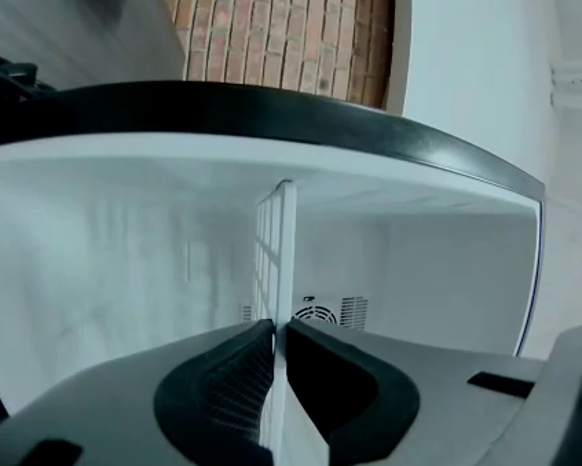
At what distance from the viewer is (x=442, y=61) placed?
470 mm

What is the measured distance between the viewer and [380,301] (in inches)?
12.93

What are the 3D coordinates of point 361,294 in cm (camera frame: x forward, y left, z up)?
(32.0, -11.2, -9.9)

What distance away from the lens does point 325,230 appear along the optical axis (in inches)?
11.74

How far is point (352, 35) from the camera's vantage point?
498 millimetres

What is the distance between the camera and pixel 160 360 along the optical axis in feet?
0.208

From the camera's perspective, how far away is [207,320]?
0.838 ft

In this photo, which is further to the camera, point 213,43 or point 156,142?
point 213,43

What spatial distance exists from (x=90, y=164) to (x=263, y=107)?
0.090 m

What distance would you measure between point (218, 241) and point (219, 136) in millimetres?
202

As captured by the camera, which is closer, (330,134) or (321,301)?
(330,134)

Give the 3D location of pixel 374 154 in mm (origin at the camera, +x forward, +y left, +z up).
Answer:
(75, -33, 30)

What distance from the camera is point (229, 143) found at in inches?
2.46

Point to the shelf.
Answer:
(278, 282)

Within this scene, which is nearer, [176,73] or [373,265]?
[373,265]

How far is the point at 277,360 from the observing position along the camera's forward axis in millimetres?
107

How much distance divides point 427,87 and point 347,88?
0.845ft

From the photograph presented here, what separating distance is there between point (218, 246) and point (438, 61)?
830 millimetres
